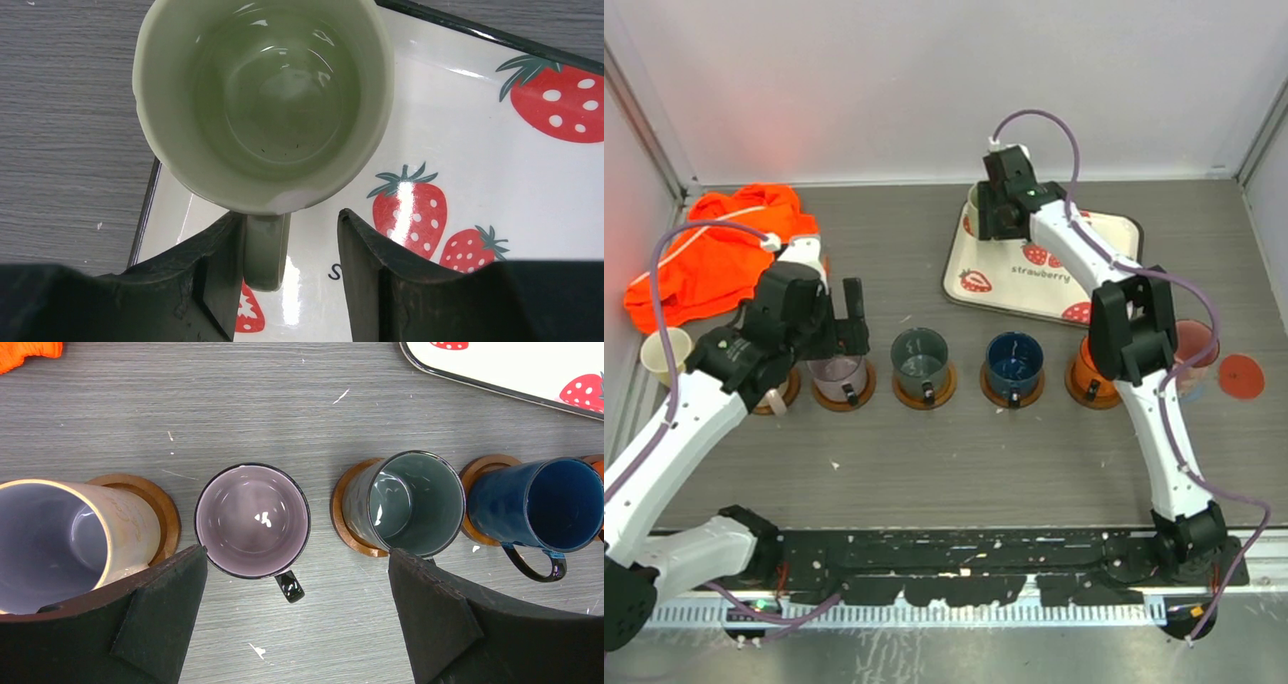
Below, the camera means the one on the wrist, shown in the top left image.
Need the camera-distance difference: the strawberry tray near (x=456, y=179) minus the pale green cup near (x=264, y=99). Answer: 5.3 cm
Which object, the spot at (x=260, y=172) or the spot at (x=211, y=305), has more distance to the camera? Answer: the spot at (x=260, y=172)
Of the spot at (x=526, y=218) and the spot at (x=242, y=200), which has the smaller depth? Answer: the spot at (x=242, y=200)
